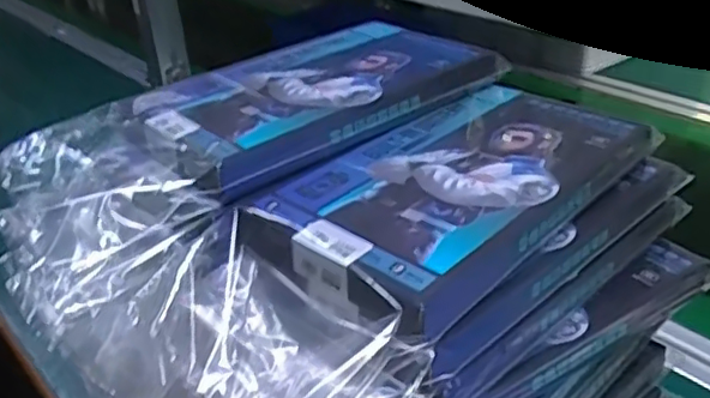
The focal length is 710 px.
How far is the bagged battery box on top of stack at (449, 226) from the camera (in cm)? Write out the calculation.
Opposite edges: (303, 285), (651, 126)
Real size ≈ 15.9 cm
Apparent size = sqrt((651 - 303)^2 + (285 - 126)^2) = 383 px
Depth = focal length * real size / apparent size = 710 * 15.9 / 383 = 29.5 cm
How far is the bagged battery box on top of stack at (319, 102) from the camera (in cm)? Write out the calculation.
Opposite edges: (158, 158), (490, 49)
Real size ≈ 17.3 cm
Apparent size = sqrt((490 - 158)^2 + (158 - 49)^2) = 349 px
Depth = focal length * real size / apparent size = 710 * 17.3 / 349 = 35.2 cm
